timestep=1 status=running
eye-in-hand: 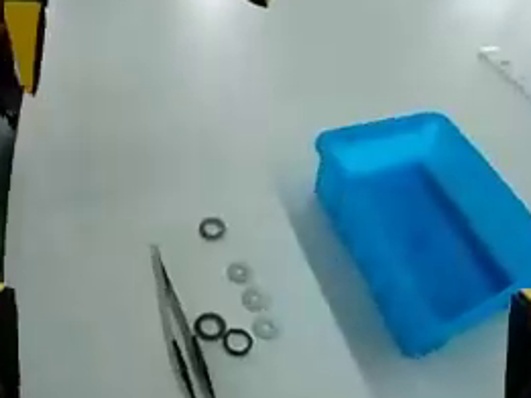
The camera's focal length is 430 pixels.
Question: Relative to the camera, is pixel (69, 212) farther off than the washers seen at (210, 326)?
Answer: Yes.

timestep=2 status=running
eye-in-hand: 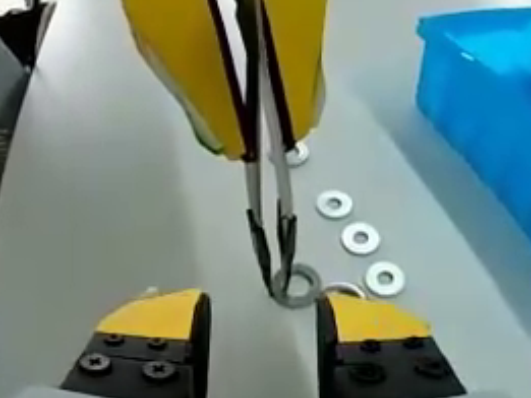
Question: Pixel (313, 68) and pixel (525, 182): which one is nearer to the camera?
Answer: In the comparison between pixel (313, 68) and pixel (525, 182), the closer to the camera is pixel (313, 68).

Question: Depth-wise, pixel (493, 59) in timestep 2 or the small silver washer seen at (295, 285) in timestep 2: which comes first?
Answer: Out of pixel (493, 59) in timestep 2 and the small silver washer seen at (295, 285) in timestep 2, closest to the camera is the small silver washer seen at (295, 285) in timestep 2.

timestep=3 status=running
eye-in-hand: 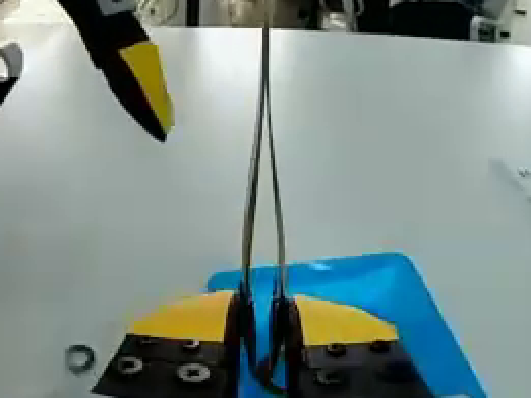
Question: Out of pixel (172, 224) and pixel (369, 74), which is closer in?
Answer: Between pixel (172, 224) and pixel (369, 74), the one that comes first in depth is pixel (172, 224).

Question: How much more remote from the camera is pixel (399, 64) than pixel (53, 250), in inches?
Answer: Pixel (399, 64) is farther from the camera than pixel (53, 250) by 14.9 inches.

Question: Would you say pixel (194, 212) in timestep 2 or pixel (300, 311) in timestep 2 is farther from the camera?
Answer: Depth comparison of pixel (194, 212) in timestep 2 and pixel (300, 311) in timestep 2: the farther is pixel (194, 212) in timestep 2.

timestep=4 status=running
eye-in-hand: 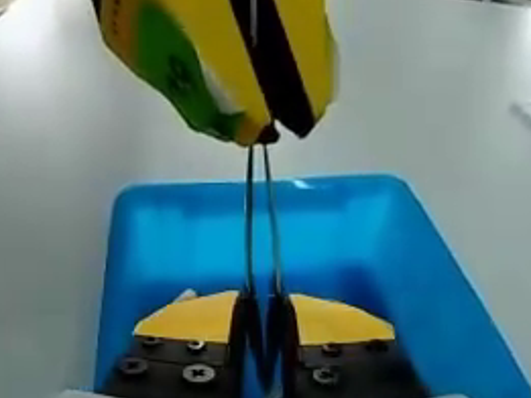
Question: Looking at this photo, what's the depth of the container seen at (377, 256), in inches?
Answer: The distance from the camera to the container seen at (377, 256) is 7.7 inches.

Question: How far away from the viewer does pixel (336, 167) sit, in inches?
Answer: Pixel (336, 167) sits 10.8 inches from the camera.

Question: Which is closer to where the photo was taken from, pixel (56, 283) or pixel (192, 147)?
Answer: Comparing pixel (56, 283) and pixel (192, 147), the smaller distance from the camera belongs to pixel (56, 283).

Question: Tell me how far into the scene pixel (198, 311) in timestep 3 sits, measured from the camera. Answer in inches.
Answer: Pixel (198, 311) in timestep 3 appears at a camera distance of 4.1 inches.

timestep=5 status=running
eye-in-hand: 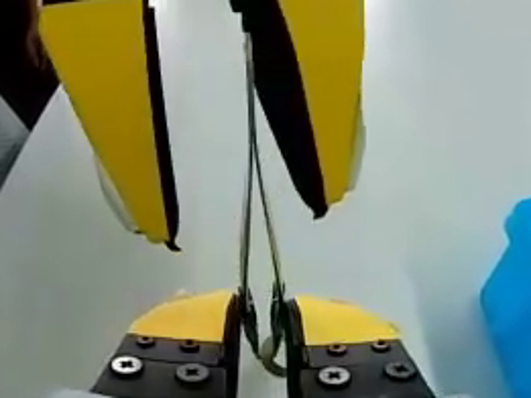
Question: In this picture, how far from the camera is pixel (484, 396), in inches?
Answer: In camera coordinates, pixel (484, 396) has a depth of 5.5 inches.

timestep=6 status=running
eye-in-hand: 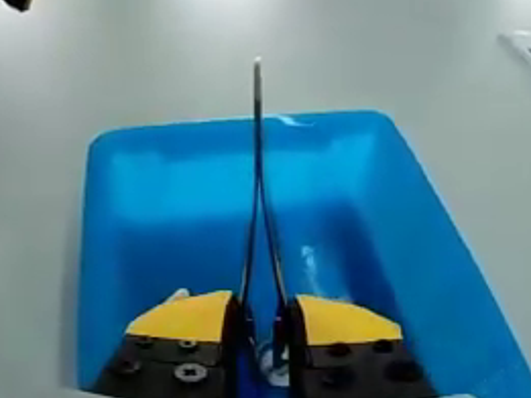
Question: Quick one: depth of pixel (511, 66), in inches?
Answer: The camera depth at pixel (511, 66) is 12.4 inches.

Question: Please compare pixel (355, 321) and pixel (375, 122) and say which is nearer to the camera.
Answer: In this photo, of pixel (355, 321) and pixel (375, 122), the one closer to the camera is pixel (355, 321).

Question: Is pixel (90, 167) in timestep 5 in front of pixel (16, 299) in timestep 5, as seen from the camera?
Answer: No.

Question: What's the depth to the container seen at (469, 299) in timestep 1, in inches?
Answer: Looking through the camera, the container seen at (469, 299) in timestep 1 is about 11.0 inches away.

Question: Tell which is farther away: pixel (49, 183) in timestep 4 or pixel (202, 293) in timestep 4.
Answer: Comparing pixel (202, 293) in timestep 4 and pixel (49, 183) in timestep 4, the more distant object is pixel (49, 183) in timestep 4.

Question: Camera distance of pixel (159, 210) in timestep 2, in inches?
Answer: The range from the camera to pixel (159, 210) in timestep 2 is 7.4 inches.

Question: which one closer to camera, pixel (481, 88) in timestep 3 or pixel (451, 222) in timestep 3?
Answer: Between pixel (481, 88) in timestep 3 and pixel (451, 222) in timestep 3, the one closer to the camera is pixel (451, 222) in timestep 3.

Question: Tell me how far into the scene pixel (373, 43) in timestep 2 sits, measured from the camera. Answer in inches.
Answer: Pixel (373, 43) in timestep 2 lies at roughly 11.5 inches from the camera.

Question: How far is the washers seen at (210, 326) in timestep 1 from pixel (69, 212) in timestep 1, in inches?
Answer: The distance of the washers seen at (210, 326) in timestep 1 from pixel (69, 212) in timestep 1 is about 5.3 inches.

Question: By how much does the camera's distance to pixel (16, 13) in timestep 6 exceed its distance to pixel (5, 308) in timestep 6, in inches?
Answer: Measured from the camera, pixel (16, 13) in timestep 6 sits behind pixel (5, 308) in timestep 6 by 6.1 inches.

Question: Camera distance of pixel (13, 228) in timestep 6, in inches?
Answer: Along the camera's viewing axis, pixel (13, 228) in timestep 6 is 7.1 inches out.

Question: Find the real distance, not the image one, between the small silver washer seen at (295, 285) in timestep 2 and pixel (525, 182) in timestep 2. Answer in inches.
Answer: Measured in 3D, the distance from the small silver washer seen at (295, 285) in timestep 2 to pixel (525, 182) in timestep 2 is 4.2 inches.

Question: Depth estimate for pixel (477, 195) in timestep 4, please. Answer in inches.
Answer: Seen from the camera, pixel (477, 195) in timestep 4 lies at a depth of 10.3 inches.

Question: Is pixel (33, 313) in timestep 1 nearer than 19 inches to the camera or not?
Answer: Yes.

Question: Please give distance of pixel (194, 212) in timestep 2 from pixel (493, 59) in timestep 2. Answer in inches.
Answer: Between pixel (194, 212) in timestep 2 and pixel (493, 59) in timestep 2, the distance is 8.0 inches.

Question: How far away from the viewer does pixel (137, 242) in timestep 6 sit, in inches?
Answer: The distance from the camera to pixel (137, 242) in timestep 6 is 7.1 inches.

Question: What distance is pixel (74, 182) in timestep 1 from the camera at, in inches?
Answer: The picture puts pixel (74, 182) in timestep 1 at a depth of 12.5 inches.

